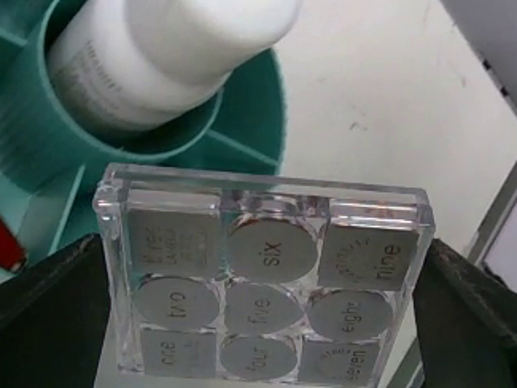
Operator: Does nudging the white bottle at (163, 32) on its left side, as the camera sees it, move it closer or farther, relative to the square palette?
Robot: closer
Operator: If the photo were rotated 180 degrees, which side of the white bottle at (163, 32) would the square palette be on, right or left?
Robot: left
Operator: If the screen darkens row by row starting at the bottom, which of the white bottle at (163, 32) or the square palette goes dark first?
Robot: the square palette
